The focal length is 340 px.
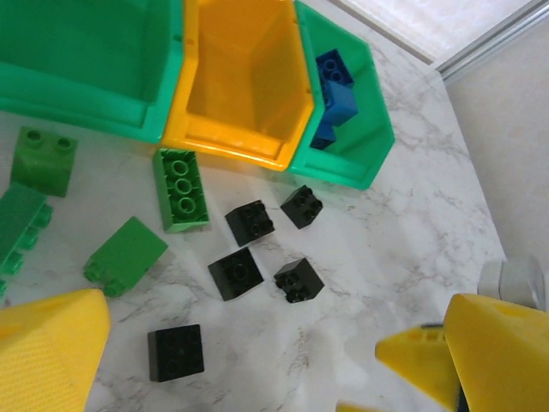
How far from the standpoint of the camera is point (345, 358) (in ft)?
1.06

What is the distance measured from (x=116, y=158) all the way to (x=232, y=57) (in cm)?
19.1

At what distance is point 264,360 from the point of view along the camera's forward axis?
0.28 meters

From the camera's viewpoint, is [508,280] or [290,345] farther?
[290,345]

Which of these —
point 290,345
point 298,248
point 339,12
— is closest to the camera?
point 290,345

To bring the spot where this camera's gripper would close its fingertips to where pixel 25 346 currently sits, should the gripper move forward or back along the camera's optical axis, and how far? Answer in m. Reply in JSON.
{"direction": "back", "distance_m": 0.029}

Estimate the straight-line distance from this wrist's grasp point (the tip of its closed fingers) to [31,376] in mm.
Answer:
58

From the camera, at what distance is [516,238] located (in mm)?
658

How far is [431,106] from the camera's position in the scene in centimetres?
68.1

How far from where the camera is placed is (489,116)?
736 millimetres

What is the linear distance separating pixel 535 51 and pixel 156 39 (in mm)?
774

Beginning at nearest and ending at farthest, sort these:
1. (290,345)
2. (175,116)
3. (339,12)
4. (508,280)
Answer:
(508,280)
(175,116)
(290,345)
(339,12)

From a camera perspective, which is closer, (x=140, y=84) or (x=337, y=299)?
(x=140, y=84)

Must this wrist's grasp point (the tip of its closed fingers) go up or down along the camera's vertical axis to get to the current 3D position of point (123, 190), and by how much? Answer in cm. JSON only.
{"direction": "up", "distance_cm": 4.1}

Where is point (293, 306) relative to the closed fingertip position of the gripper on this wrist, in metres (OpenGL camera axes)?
(0.018, -0.065, -0.215)

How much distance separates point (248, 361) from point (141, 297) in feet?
0.32

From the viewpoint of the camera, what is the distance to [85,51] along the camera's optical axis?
0.28m

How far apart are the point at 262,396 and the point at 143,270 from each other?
0.459ft

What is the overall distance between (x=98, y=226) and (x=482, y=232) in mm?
630

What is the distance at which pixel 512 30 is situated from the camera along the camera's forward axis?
2.284 feet

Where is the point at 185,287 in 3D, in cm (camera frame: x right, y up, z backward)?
(-6.8, -6.4, -25.9)

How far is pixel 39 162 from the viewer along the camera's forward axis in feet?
0.67

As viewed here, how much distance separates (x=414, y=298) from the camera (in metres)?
0.42

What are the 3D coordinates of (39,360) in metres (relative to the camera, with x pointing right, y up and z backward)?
(-0.049, -0.033, -0.070)

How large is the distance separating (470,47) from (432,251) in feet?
1.81

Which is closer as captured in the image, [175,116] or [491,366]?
[491,366]

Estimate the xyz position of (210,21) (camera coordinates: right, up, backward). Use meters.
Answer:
(-0.066, 0.193, -0.352)
